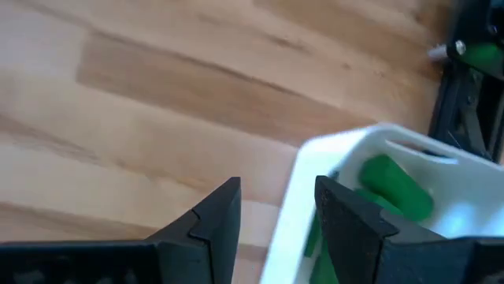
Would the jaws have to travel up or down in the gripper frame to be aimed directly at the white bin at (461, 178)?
Down
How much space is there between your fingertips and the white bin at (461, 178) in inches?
Approx. 7.0 inches
